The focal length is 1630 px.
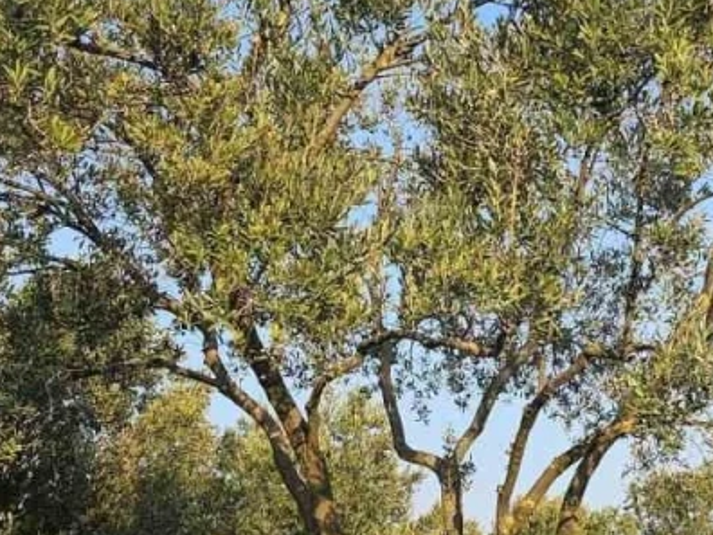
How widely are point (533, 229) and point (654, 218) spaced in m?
0.86

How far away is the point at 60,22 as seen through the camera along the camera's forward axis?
28.4 ft

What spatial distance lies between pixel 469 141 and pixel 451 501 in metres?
2.35

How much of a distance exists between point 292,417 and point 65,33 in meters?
2.67

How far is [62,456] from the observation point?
14308mm

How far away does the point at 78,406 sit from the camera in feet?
40.2

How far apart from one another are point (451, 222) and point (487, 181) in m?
0.67

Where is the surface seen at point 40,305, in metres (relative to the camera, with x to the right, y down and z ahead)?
(-1.89, 0.24, 10.36)

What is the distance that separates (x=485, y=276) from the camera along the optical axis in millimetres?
8341

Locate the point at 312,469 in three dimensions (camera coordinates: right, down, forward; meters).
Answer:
(-0.27, 1.24, 10.14)

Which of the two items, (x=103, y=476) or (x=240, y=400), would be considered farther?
(x=103, y=476)

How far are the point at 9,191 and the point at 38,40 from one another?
1.25 meters

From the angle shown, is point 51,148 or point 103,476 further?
point 103,476

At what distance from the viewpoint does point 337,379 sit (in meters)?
8.83

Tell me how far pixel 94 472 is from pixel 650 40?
8.73 metres

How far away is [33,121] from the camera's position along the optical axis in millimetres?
8950

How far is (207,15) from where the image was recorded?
9127 millimetres

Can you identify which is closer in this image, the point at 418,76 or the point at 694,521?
the point at 418,76

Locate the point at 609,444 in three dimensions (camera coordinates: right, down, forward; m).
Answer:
(1.49, 1.04, 9.53)

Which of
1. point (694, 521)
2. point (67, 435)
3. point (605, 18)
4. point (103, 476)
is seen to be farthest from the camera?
point (694, 521)

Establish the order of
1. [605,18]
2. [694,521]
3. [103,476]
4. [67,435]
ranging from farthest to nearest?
[694,521], [103,476], [67,435], [605,18]

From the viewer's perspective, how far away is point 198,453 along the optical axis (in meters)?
18.0

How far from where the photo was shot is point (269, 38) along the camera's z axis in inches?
377
